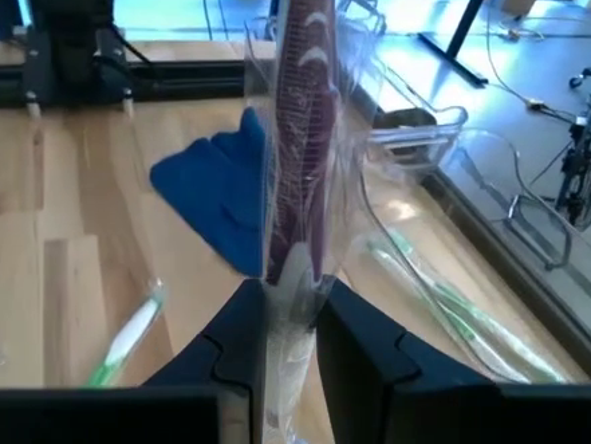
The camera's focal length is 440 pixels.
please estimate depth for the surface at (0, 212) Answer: 14.2 in
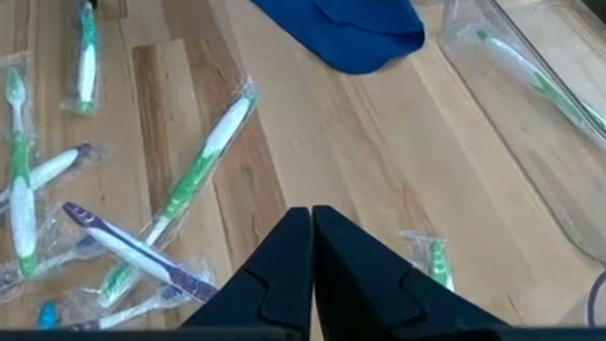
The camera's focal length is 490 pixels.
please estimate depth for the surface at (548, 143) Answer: 14.1 in
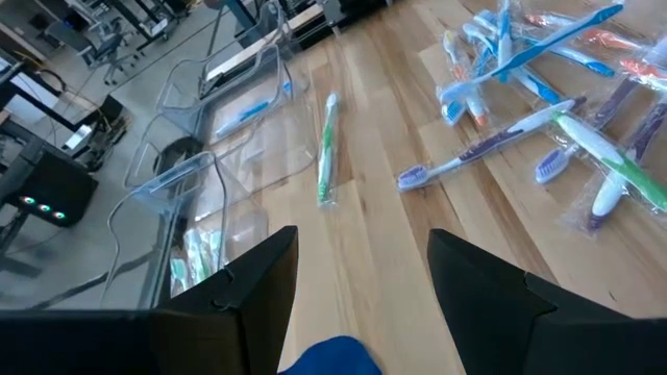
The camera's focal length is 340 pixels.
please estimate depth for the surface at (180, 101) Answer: 25.1 in
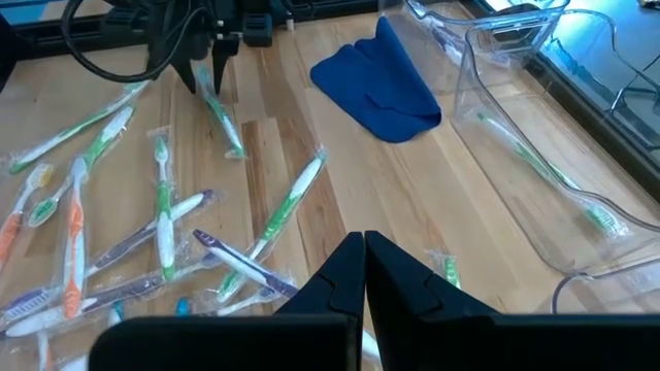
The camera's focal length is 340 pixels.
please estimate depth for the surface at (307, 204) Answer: 13.3 in
